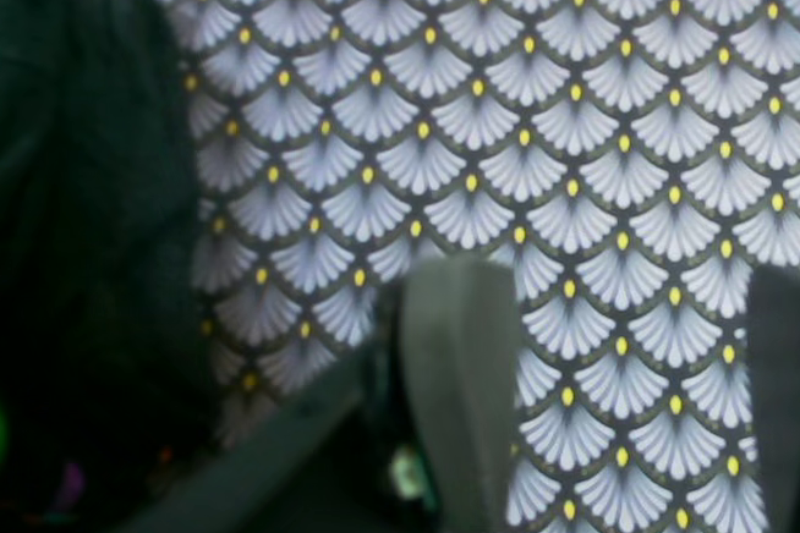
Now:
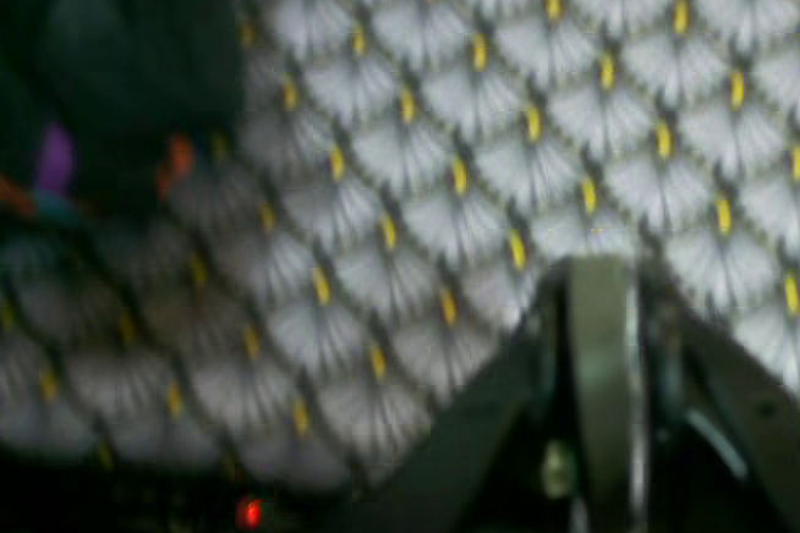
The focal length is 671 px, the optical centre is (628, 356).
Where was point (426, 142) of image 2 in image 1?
hidden
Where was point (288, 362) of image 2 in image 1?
out of view
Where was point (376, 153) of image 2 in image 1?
hidden
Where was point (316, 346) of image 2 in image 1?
out of view
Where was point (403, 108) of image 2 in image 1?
hidden
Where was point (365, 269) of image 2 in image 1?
hidden
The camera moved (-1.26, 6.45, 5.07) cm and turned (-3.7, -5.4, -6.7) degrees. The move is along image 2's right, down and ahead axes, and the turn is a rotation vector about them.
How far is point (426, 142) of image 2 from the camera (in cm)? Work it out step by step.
Same point in image 1: hidden, so can't triangulate
Estimated depth ≈ 19.5 cm
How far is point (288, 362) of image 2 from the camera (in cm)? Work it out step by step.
Same point in image 1: out of view, so can't triangulate
Estimated depth ≈ 19.2 cm
